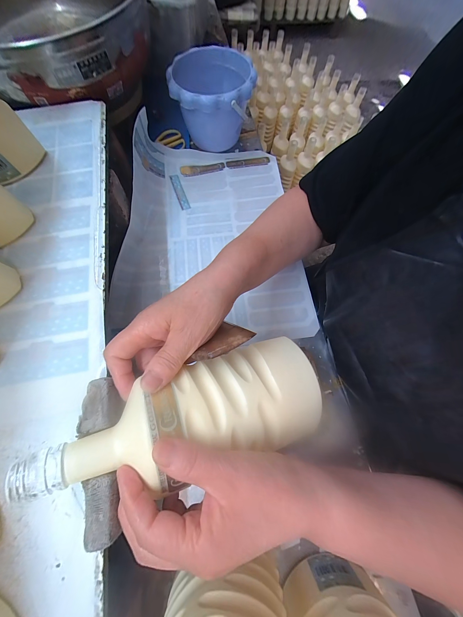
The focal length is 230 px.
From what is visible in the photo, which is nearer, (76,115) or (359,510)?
(359,510)

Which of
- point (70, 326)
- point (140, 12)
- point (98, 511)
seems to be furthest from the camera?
point (140, 12)

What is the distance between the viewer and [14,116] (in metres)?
0.260

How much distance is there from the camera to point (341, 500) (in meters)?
0.169

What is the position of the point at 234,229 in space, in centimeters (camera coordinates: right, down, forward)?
(0.6, -14.7, 42.1)

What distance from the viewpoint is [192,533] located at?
0.473 ft

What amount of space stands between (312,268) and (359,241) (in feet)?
0.760

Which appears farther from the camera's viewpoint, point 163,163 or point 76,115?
point 163,163

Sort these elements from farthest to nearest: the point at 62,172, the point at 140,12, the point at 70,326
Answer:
the point at 140,12 → the point at 62,172 → the point at 70,326

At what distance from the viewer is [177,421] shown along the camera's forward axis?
175 millimetres

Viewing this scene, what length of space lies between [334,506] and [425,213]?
0.237 metres

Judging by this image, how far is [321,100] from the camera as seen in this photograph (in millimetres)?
1095

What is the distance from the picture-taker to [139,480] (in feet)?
0.538

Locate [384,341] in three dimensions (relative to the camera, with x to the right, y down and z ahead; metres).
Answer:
(0.153, 0.033, 0.226)

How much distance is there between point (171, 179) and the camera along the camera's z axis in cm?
45.1

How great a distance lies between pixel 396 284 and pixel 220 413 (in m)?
0.192

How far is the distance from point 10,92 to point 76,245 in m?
0.262

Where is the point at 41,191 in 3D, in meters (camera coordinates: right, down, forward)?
(-0.237, -0.146, 0.284)

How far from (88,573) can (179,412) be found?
146 millimetres

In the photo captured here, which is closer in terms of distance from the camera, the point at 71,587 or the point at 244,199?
the point at 71,587

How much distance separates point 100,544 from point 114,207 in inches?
14.17

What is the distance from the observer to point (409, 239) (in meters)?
0.196

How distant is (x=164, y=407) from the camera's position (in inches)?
7.04
